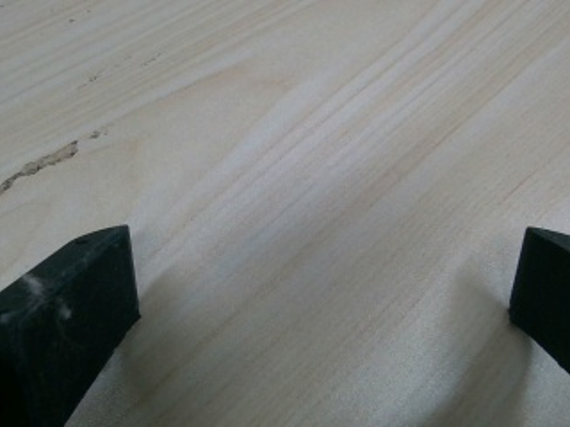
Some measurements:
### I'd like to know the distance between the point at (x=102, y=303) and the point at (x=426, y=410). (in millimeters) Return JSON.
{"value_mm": 77}

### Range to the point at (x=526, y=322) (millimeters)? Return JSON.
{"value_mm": 87}

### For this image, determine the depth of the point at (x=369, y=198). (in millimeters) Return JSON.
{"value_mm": 116}

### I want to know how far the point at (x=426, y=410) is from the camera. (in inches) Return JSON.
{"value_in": 3.6}

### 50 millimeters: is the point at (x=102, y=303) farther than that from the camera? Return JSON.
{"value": true}

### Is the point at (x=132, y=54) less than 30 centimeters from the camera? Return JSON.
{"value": true}

